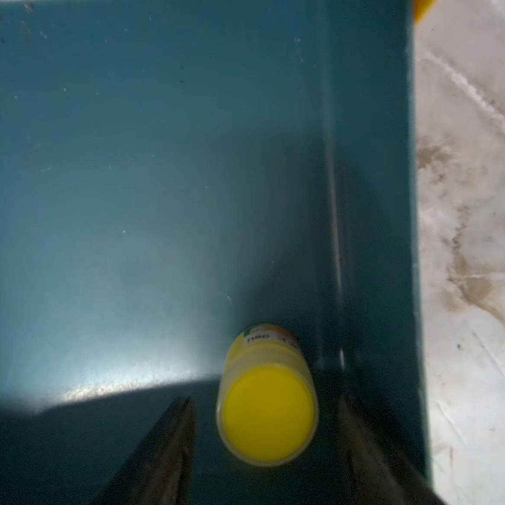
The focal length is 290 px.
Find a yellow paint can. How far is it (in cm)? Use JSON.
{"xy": [266, 405], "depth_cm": 9.4}
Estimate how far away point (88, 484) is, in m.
0.127
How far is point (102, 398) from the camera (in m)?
0.127
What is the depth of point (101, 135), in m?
0.119
